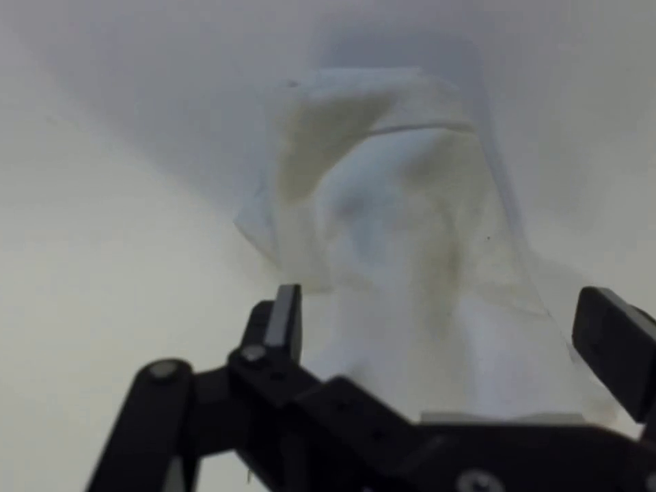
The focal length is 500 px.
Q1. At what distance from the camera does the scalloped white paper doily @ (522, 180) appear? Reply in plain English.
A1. I don't see a scalloped white paper doily.

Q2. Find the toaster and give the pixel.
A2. This image doesn't seem to have a toaster in it.

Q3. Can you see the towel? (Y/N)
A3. Y.

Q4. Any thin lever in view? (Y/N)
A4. N.

